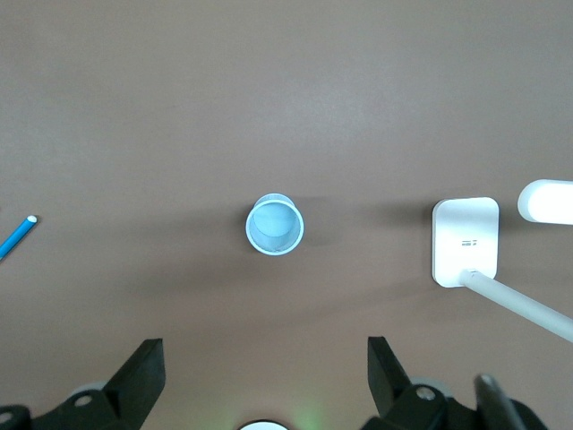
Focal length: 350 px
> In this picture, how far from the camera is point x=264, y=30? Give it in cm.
58.4 cm
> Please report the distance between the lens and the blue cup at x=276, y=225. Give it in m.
0.630 m
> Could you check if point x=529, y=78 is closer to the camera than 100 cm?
yes
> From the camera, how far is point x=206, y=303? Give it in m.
0.660 m
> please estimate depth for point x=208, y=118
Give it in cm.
60.5 cm
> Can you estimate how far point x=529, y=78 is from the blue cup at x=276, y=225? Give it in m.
0.522 m
